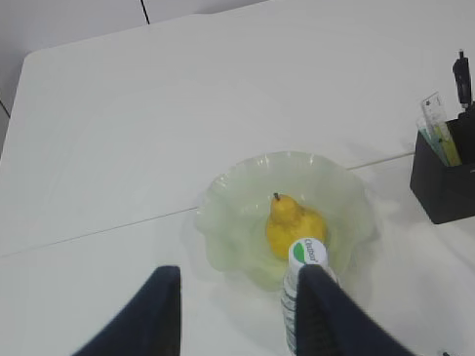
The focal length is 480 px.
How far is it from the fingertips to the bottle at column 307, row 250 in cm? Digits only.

28.1

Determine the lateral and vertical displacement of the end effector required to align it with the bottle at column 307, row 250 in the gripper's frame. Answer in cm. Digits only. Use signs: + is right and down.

6.1, 12.7

